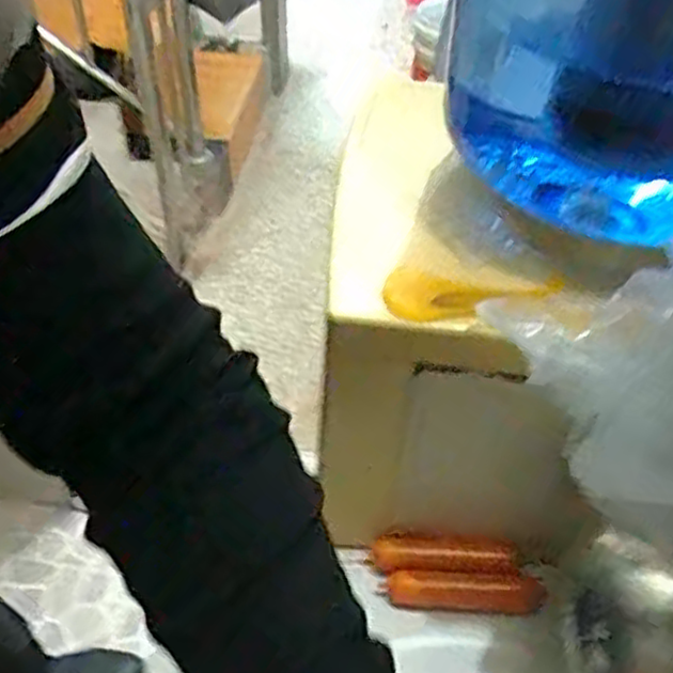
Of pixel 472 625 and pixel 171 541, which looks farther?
pixel 472 625

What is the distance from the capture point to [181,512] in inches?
12.87

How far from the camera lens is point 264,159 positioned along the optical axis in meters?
2.665

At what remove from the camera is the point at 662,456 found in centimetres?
35.2

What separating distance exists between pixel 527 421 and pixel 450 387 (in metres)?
0.056

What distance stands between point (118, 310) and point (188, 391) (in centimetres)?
4.4

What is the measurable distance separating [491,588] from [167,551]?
296 mm

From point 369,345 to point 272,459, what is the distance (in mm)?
203

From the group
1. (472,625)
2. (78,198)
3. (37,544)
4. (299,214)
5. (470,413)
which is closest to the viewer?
(78,198)

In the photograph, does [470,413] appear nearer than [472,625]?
Yes

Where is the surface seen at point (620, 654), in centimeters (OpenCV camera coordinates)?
(14.7, 16.4, 39.1)

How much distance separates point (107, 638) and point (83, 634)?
0.042 meters

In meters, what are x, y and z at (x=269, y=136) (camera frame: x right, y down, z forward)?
(-0.234, -0.704, 2.717)

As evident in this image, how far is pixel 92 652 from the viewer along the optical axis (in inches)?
49.61

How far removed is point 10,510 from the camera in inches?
57.23

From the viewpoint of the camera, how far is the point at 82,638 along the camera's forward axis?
1.277 m

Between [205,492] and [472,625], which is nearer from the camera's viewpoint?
[205,492]

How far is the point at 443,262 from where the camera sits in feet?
1.521

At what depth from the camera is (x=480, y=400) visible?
18.85 inches

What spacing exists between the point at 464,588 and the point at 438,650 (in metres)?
0.046

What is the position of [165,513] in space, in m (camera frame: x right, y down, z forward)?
(-0.072, 0.075, 0.328)

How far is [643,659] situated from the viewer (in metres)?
0.388

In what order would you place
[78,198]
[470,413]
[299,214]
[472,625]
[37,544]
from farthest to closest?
[299,214] → [37,544] → [472,625] → [470,413] → [78,198]
